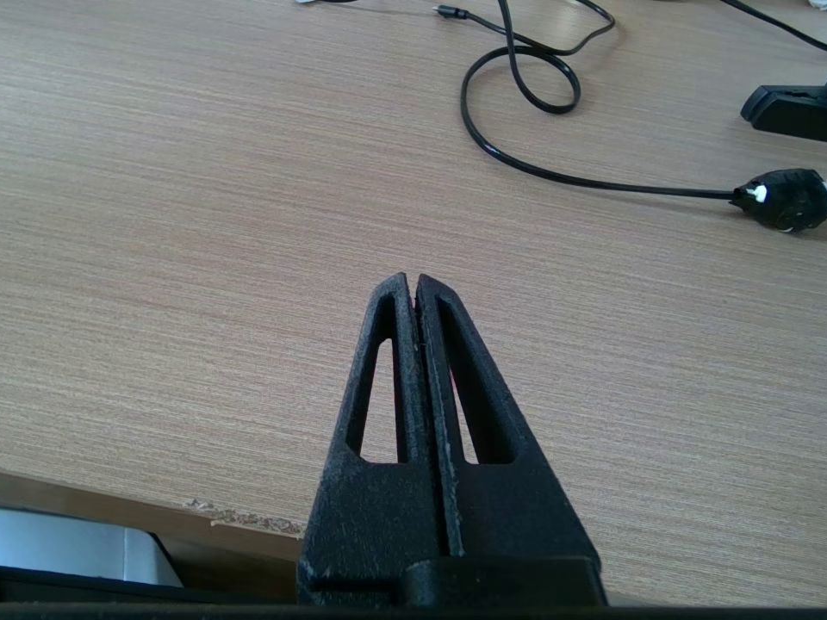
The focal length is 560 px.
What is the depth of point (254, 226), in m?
0.264
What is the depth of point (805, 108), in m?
0.344
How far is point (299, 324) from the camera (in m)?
0.232
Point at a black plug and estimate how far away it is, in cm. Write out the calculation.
Position in the image: (786, 196)
Edges: (781, 170), (795, 231)
Span in pixels = √((795 - 781)² + (231 - 170)²) = 63 px
Real span ≈ 3.3 cm
Distance from the camera = focal length · real span / span in pixels = 560 · 3.3 / 63 = 29.3 cm
